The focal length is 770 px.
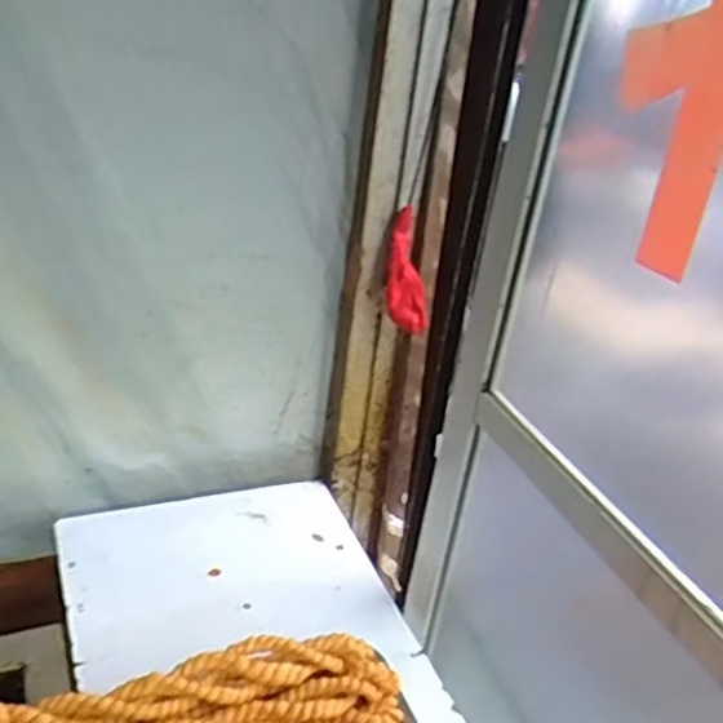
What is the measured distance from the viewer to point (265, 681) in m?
0.710

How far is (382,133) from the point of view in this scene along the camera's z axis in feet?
3.332

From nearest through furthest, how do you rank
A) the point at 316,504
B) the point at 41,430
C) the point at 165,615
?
1. the point at 165,615
2. the point at 41,430
3. the point at 316,504

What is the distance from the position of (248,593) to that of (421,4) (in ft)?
2.573

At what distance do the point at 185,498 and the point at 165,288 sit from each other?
1.156 feet

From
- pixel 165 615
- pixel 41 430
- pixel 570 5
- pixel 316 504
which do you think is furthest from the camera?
pixel 316 504

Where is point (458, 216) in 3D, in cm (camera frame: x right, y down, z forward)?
(14.4, -21.5, 113.9)

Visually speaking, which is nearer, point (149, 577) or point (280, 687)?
point (280, 687)

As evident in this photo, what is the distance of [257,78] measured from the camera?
972 millimetres

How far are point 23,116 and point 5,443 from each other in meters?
0.431

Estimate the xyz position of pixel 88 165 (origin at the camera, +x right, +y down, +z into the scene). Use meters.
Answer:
(-0.332, -0.238, 0.938)

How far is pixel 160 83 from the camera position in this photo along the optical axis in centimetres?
93.3

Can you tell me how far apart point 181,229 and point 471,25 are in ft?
1.510

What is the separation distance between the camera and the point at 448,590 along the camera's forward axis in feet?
3.275

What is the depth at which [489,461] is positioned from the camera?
85.9cm

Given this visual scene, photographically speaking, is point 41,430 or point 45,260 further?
point 41,430

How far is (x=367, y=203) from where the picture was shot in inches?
41.67

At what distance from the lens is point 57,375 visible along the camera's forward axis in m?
1.029

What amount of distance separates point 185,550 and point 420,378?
422 millimetres

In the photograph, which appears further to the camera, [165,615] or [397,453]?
[397,453]

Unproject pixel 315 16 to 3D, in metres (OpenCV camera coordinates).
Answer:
(-0.058, -0.436, 0.972)

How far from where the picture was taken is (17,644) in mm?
885

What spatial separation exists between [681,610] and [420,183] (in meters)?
0.665
